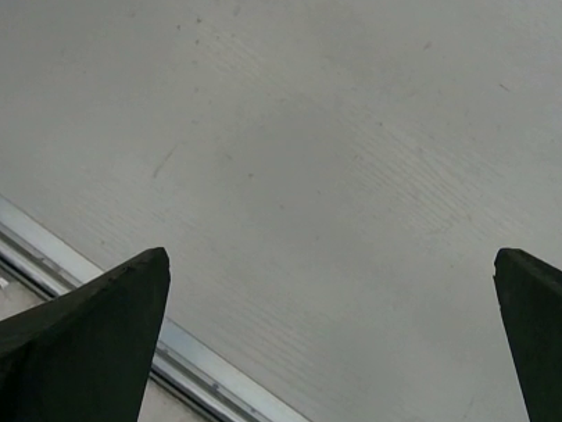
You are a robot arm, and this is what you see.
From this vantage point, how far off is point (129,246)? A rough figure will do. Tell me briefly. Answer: Roughly 0.40 m.
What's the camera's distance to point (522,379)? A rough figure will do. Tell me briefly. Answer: Estimated at 0.13 m.
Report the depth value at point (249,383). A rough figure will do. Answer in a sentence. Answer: That's 0.39 m.
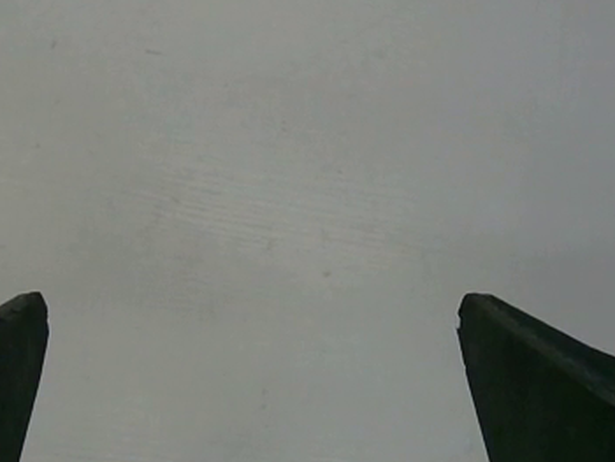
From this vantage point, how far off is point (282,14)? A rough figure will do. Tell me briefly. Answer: Roughly 0.45 m.
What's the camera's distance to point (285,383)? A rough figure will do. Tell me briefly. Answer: Estimated at 0.41 m.
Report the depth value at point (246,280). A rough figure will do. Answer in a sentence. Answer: That's 0.42 m.
